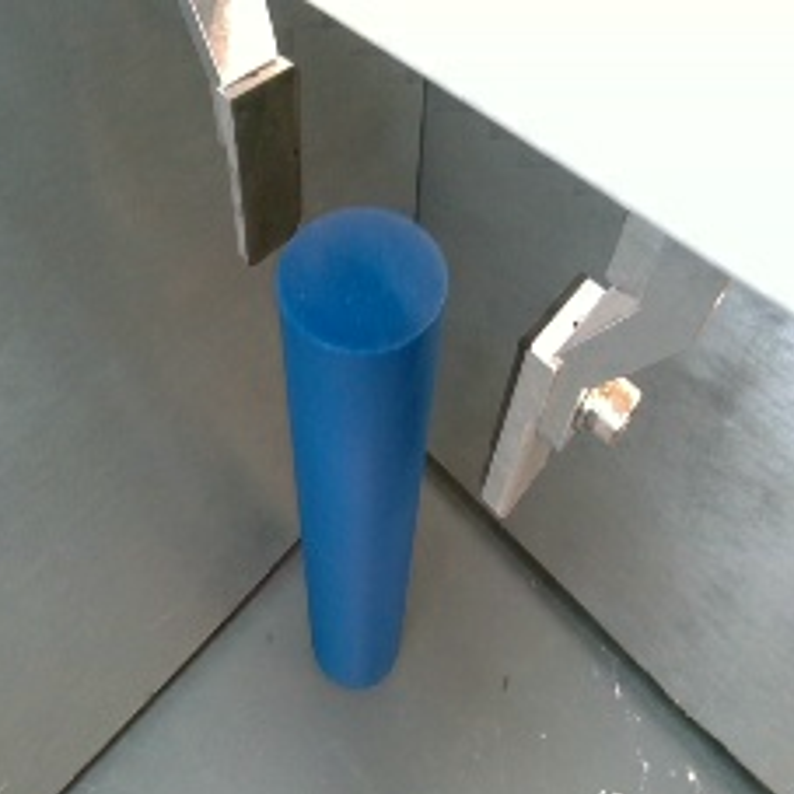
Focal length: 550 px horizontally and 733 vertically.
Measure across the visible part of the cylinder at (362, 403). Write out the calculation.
True size ≈ 15.0 cm
Opposite edges: (362, 211), (362, 687)
Apparent size = 687 − 211 = 476 px
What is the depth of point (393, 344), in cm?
11.8
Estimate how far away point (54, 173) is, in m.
0.203
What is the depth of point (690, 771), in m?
0.217
